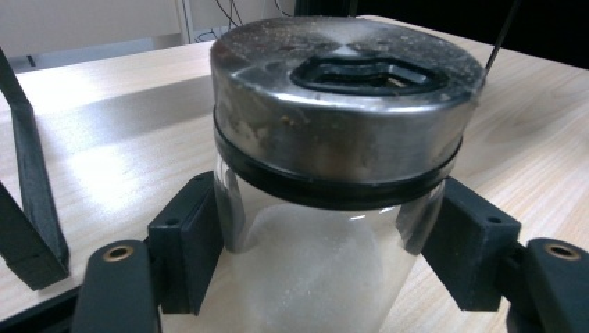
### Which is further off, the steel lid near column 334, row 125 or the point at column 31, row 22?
The farther one is the point at column 31, row 22.

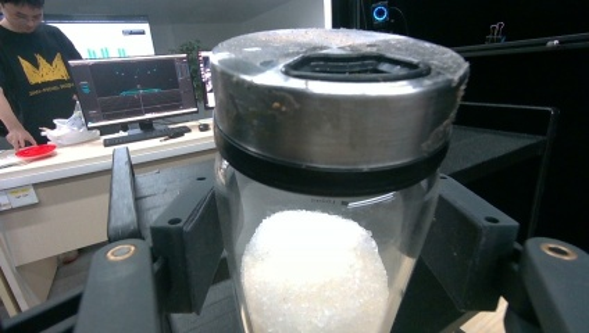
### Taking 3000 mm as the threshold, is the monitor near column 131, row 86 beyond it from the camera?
no

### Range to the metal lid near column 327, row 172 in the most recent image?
I'd estimate 62 mm.

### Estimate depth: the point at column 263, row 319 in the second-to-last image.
The depth is 83 mm.

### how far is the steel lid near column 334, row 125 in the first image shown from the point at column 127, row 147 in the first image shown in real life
I get 280 mm.

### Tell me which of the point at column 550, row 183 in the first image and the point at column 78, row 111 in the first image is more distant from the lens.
It would be the point at column 78, row 111 in the first image.

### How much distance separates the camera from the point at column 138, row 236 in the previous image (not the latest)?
Approximately 199 mm.

